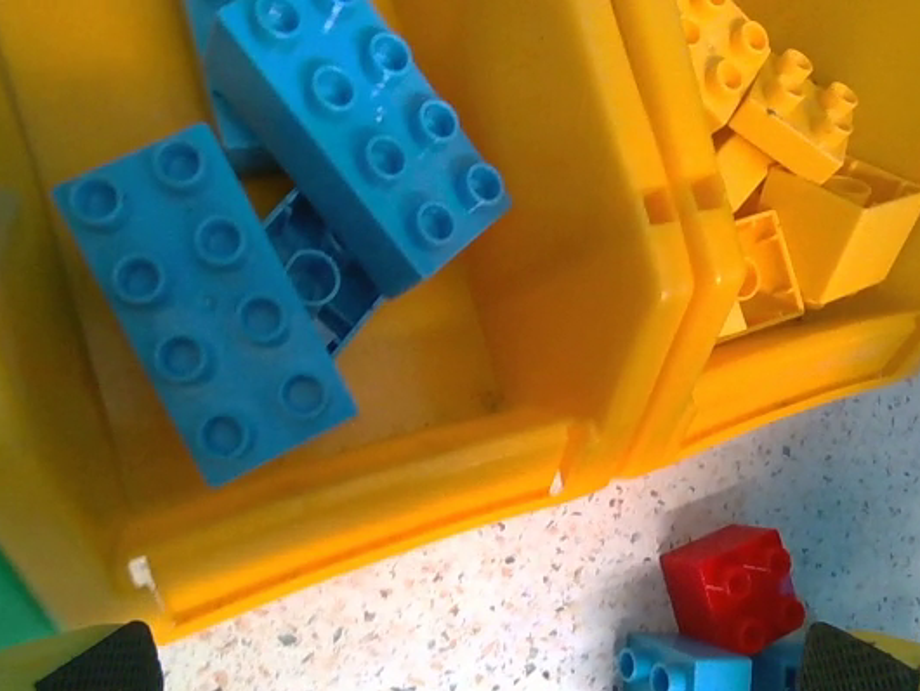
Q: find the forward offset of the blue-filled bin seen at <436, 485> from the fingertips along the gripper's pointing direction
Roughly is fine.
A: 2 in
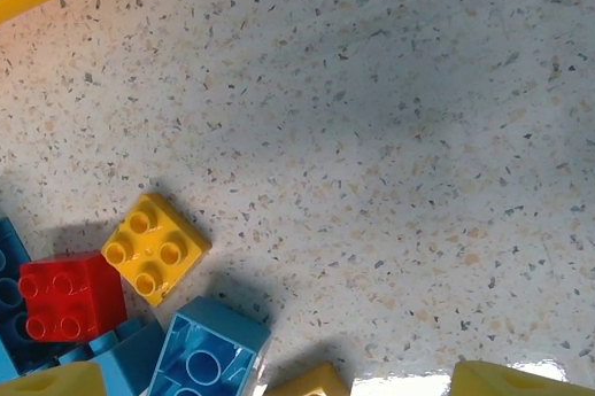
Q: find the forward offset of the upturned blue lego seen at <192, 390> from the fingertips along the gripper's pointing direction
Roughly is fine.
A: 2 in
